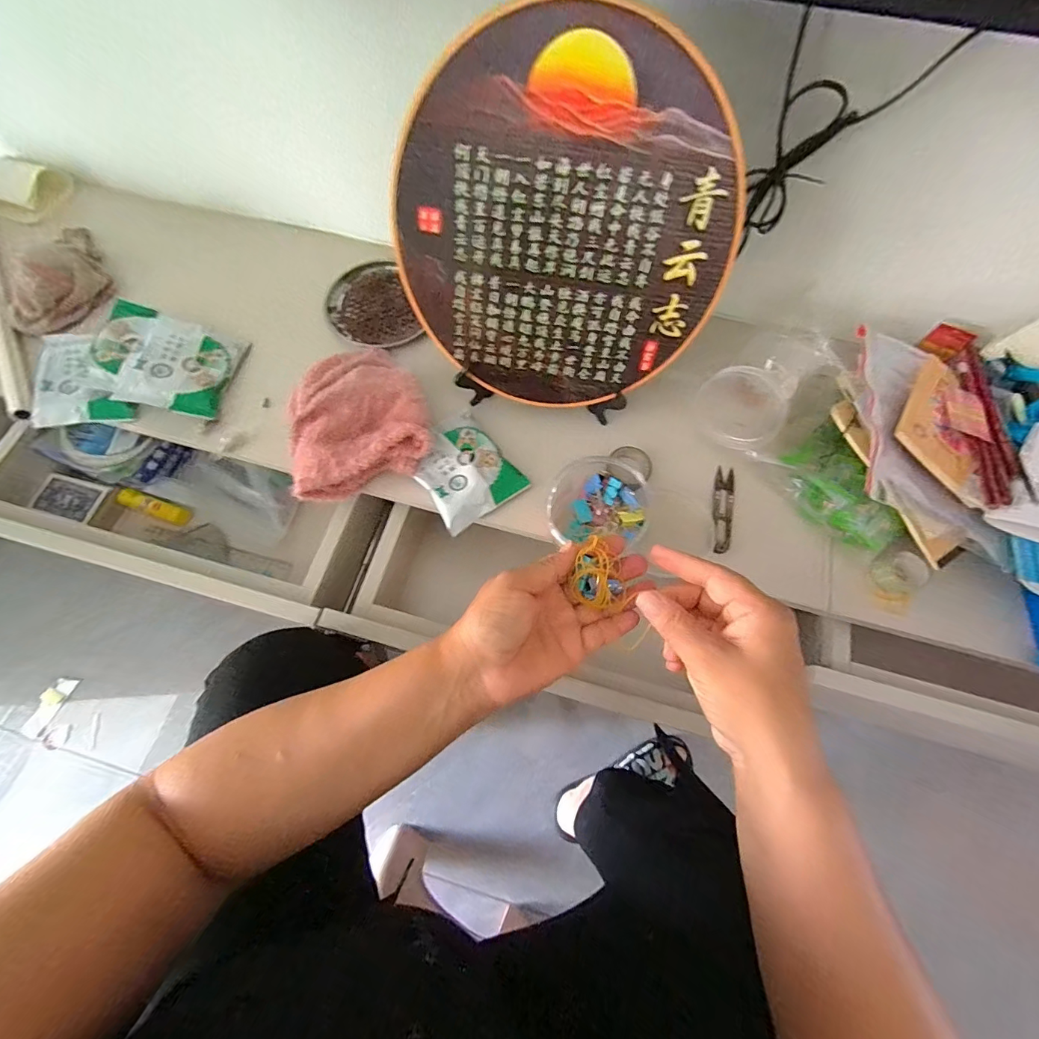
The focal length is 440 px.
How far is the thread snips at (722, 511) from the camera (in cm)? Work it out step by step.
Opposite edges: (721, 466), (716, 555)
Physical size ≈ 9.3 cm
Apparent size = √((721 − 716)² + (555 − 466)²) = 89 px
Distance from the camera = focal length × physical size / apparent size = 440 × 9.3 / 89 = 46.0 cm
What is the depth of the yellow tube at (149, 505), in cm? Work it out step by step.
Opposite edges: (115, 495), (191, 521)
Physical size ≈ 10.6 cm
Apparent size = √((191 − 115)² + (521 − 495)²) = 80 px
Distance from the camera = focal length × physical size / apparent size = 440 × 10.6 / 80 = 58.3 cm
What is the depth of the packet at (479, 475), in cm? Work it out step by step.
Opposite edges: (439, 430), (492, 512)
Physical size ≈ 10.3 cm
Apparent size = √((492 − 439)² + (512 − 430)²) = 98 px
Distance from the camera = focal length × physical size / apparent size = 440 × 10.3 / 98 = 46.2 cm
